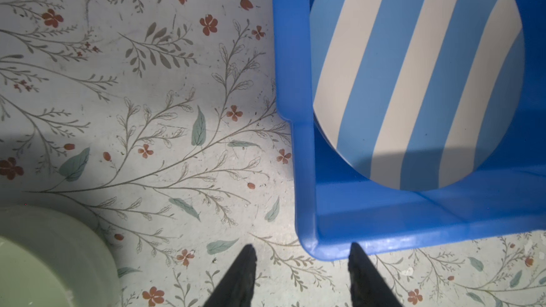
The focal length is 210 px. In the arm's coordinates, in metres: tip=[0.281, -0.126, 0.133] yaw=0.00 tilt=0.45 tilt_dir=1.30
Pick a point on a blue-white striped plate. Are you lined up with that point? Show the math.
Blue-white striped plate: pixel (417, 45)
Spot straight below the gripper: (292, 230)
Gap right in the image ≈ 0.111 m
Gap up in the image ≈ 0.119 m
Image right, in the arm's axes = (cos(yaw), sin(yaw)) = (cos(0.00), sin(0.00)) = (1.000, 0.000)
Image up, in the arm's axes = (-sin(yaw), cos(yaw)) = (0.000, 1.000)
Move = gap right · image right + gap up · image up = 0.111 · (1.000, 0.000) + 0.119 · (0.000, 1.000) = (0.111, 0.119) m
New position = tip + move = (0.281, -0.126) + (0.111, 0.119) = (0.392, -0.007) m
Distance to move = √(0.111² + 0.119²) = 0.163 m
Lined up (within 0.02 m)? 0.163 ≥ 0.02, so no
